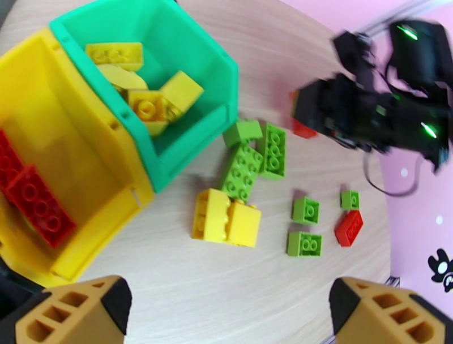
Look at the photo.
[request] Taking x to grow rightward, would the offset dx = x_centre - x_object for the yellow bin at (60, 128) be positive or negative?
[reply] positive
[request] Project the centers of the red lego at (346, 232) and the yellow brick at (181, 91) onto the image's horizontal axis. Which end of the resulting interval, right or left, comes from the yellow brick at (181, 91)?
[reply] left
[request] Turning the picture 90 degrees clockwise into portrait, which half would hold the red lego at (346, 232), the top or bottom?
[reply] bottom
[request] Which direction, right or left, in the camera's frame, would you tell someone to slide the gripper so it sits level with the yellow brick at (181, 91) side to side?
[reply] left
